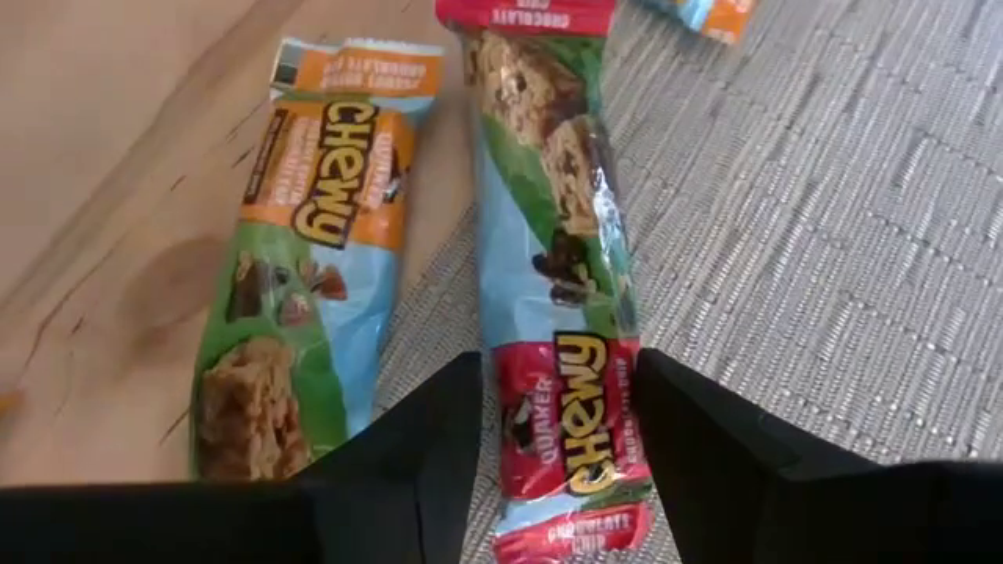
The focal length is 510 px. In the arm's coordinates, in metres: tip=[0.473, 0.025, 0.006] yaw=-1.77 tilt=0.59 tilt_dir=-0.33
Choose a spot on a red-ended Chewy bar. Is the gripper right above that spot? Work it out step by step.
Red-ended Chewy bar: at (552, 267)
Spot straight below the gripper: (559, 369)
Gap right in the picture ~ -0.002 m
Gap up in the picture ~ 0.022 m
Picture right, in the arm's axes = (cos(yaw), sin(yaw)) = (cos(-1.77), sin(-1.77)) = (-0.198, -0.980)
Picture up, in the arm's axes = (-sin(yaw), cos(yaw)) = (0.980, -0.198)
Move = gap right * picture right + gap up * picture up = -0.002 * (-0.198, -0.980) + 0.022 * (0.980, -0.198) = (0.022, -0.002) m
New position = tip + move = (0.473, 0.025) + (0.022, -0.002) = (0.495, 0.023) m
Distance to move = sqrt(0.022**2 + (-0.002)**2) = 0.022 m
Lined up (within 0.02 m)? 0.022 >= 0.02, so no
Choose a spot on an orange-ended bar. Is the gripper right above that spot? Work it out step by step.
Orange-ended bar: at (306, 267)
Spot straight below the gripper: (559, 369)
Gap right in the picture ~ -0.054 m
Gap up in the picture ~ 0.021 m
Picture right, in the arm's axes = (cos(yaw), sin(yaw)) = (cos(-1.77), sin(-1.77)) = (-0.198, -0.980)
Picture up, in the arm's axes = (-sin(yaw), cos(yaw)) = (0.980, -0.198)
Move = gap right * picture right + gap up * picture up = -0.054 * (-0.198, -0.980) + 0.021 * (0.980, -0.198) = (0.031, 0.049) m
New position = tip + move = (0.473, 0.025) + (0.031, 0.049) = (0.504, 0.074) m
Distance to move = sqrt(0.031**2 + 0.049**2) = 0.058 m
Lined up (within 0.02 m)? 0.058 >= 0.02, so no
